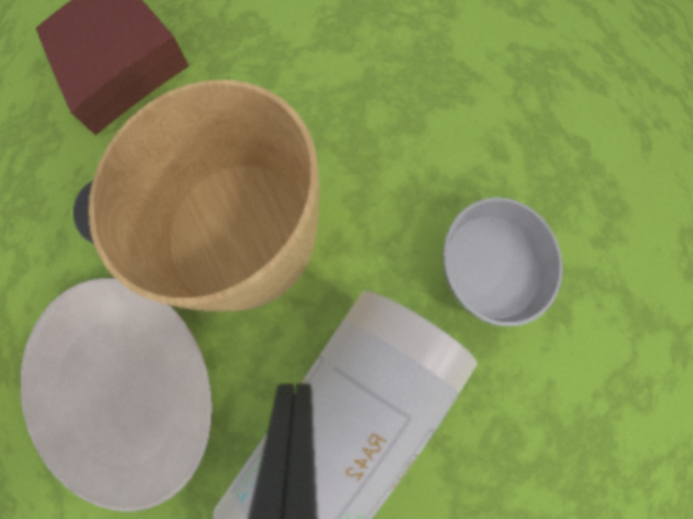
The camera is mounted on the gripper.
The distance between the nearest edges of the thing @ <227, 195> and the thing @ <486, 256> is 2.5 inches.
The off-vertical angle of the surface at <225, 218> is 90°.
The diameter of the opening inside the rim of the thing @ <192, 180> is 3.6 inches.
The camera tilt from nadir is 13°.
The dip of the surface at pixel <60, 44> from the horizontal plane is 0°.
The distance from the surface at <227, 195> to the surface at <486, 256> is 5.8 inches.
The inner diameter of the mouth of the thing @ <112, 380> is 5.1 inches.
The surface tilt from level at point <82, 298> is 28°.
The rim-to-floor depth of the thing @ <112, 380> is 0.4 inches.
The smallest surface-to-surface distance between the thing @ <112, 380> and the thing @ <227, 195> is 0.4 inches.
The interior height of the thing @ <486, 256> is 0.7 inches.
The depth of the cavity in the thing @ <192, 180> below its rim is 2.8 inches.
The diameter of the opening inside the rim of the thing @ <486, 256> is 2.5 inches.
